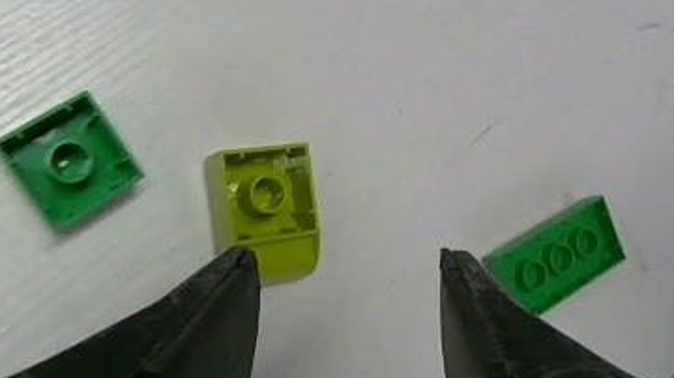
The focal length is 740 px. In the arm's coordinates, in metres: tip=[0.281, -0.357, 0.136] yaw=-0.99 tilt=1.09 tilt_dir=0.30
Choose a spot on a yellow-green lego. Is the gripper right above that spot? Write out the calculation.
Yellow-green lego: pixel (261, 186)
Where the gripper would land: (194, 271)
Error right in the picture: about 0.018 m
Error up in the picture: about 0.029 m
Picture right, in the arm's axes = (cos(yaw), sin(yaw)) = (cos(-0.99), sin(-0.99)) = (0.549, -0.836)
Picture up, in the arm's axes = (-sin(yaw), cos(yaw)) = (0.836, 0.549)
Move = error right * picture right + error up * picture up = 0.018 * (0.549, -0.836) + 0.029 * (0.836, 0.549) = (0.034, 0.001) m
Target = tip + move = (0.281, -0.357) + (0.034, 0.001) = (0.315, -0.356) m
Distance to move = sqrt(0.034^2 + 0.001^2) = 0.034 m
Lined up (within 0.02 m)? 0.034 >= 0.02, so no
